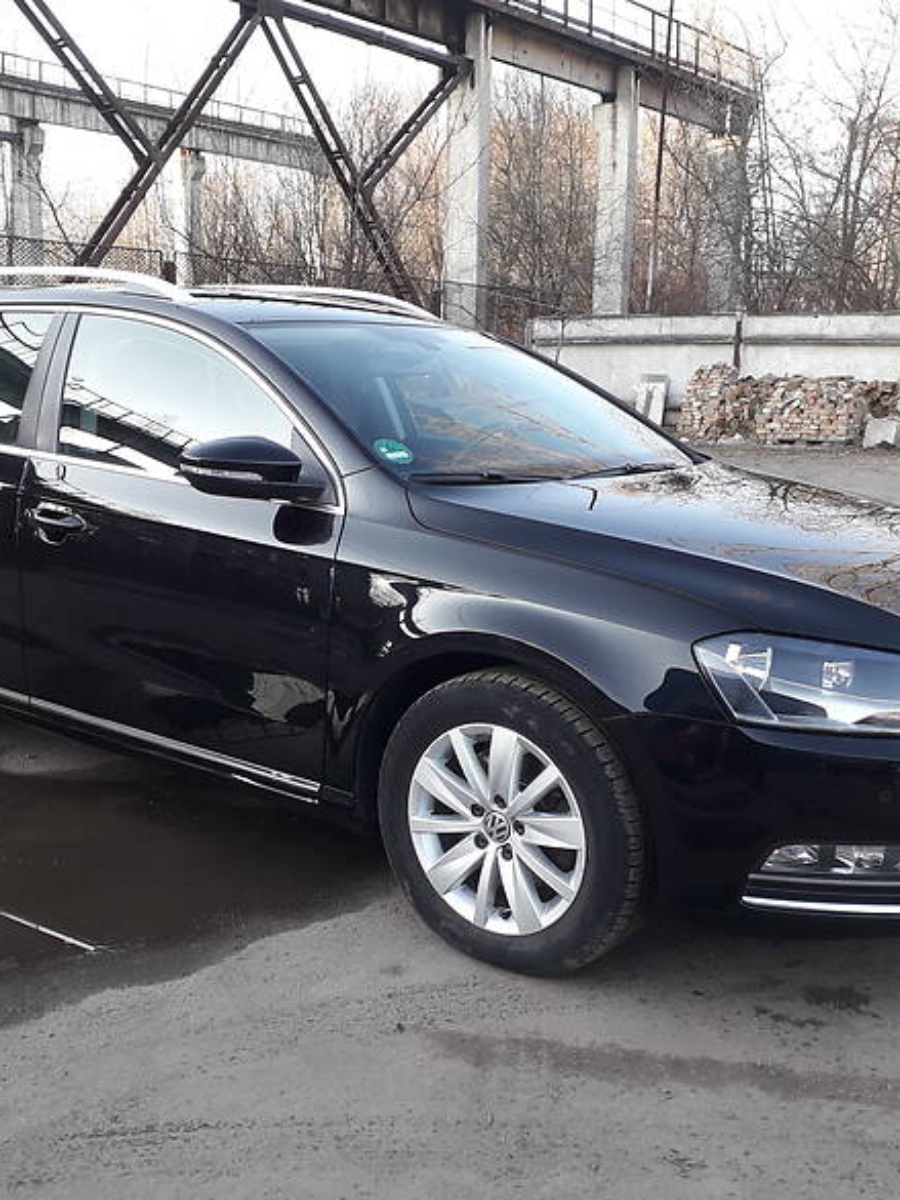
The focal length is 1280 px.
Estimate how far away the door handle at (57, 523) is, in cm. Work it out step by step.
Edge pixels: (30, 522), (86, 522)
Physical span ≈ 14.4 cm
Span in pixels = 86 − 30 = 56 px
Depth = focal length × physical span ÷ span in pixels = 1280 × 14.4 ÷ 56 = 329.1 cm
